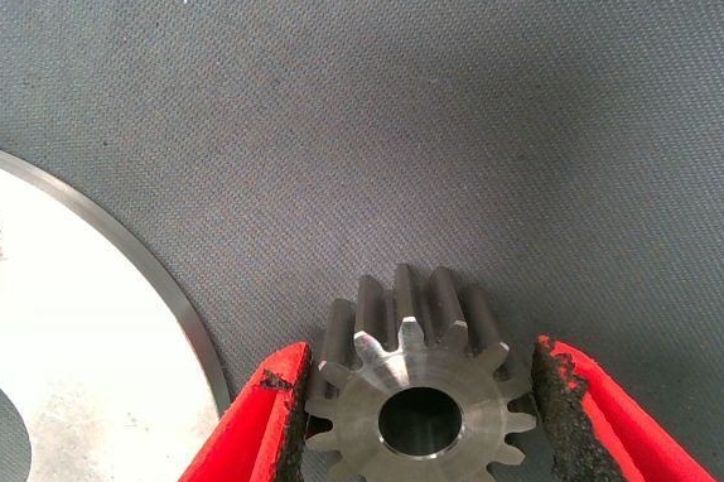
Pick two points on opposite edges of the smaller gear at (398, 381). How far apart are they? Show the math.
Physical size ≈ 3.9 cm
Edge pixels: (318, 358), (535, 422)
Size in the image = √((535 − 318)² + (422 − 358)²) = 226 px
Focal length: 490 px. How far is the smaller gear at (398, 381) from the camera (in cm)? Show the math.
Distance from the camera = focal length × physical size ÷ size in the image = 490 × 3.9 ÷ 226 = 8.5 cm
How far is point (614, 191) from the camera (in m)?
0.100
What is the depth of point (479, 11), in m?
0.090
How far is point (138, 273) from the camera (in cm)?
9.7
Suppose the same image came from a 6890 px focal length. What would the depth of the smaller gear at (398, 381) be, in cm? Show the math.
Distance from the camera = focal length × physical size ÷ size in the image = 6890 × 3.9 ÷ 226 = 118.9 cm
